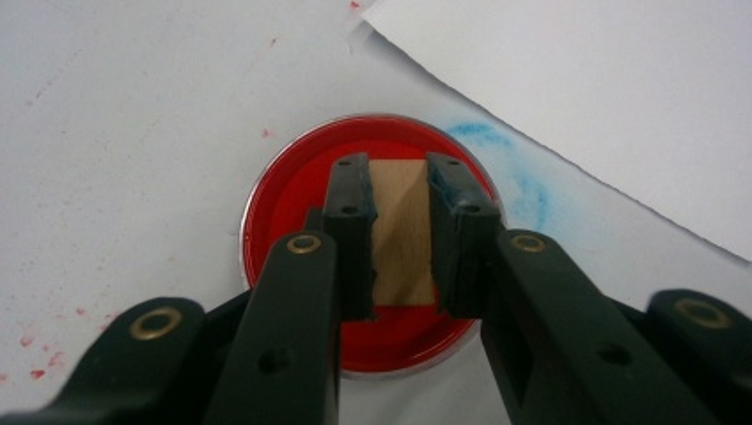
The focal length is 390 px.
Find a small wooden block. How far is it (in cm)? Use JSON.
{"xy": [403, 287], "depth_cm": 9.8}
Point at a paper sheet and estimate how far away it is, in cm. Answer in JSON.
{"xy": [614, 77], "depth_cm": 13.4}
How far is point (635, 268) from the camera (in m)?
0.119
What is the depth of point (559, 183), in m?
0.127
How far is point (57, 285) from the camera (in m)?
0.126
